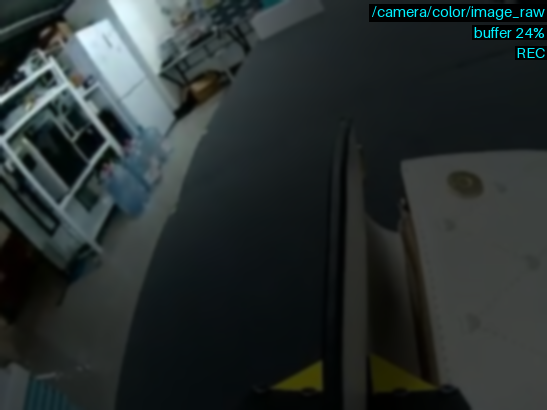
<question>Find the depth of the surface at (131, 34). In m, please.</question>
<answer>4.48 m.</answer>
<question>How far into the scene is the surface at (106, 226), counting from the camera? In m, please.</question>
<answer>3.48 m.</answer>
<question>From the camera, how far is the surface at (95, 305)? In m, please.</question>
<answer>2.38 m.</answer>
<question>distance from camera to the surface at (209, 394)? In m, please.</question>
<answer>0.25 m.</answer>
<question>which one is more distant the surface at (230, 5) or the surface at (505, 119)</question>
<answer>The surface at (230, 5).</answer>
